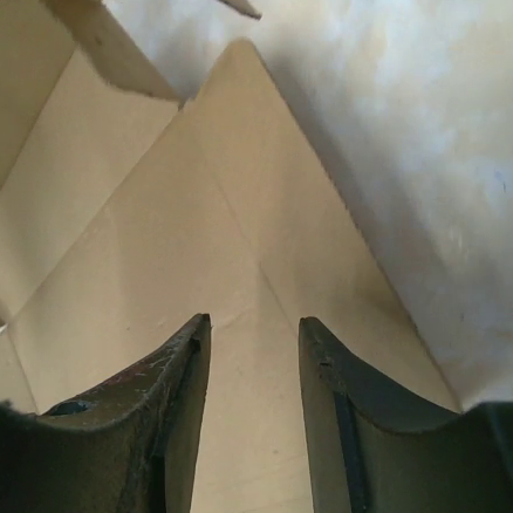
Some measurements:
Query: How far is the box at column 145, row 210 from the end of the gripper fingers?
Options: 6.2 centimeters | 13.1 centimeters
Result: 13.1 centimeters
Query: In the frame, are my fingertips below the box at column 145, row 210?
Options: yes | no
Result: yes
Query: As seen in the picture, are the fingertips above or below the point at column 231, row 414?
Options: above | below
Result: above
